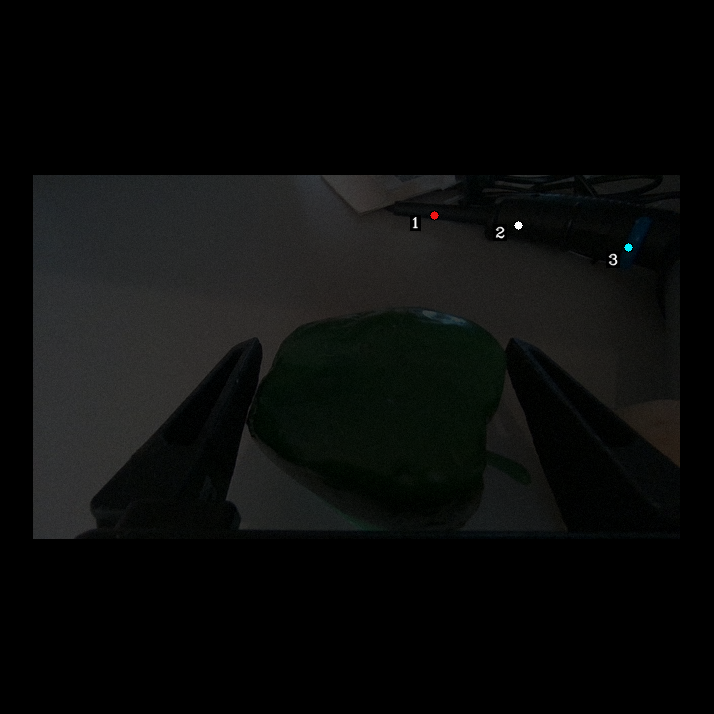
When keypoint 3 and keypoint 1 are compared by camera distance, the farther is keypoint 1.
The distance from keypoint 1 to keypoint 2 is 6.1 centimeters.
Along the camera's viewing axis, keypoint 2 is 22.6 centimeters out.
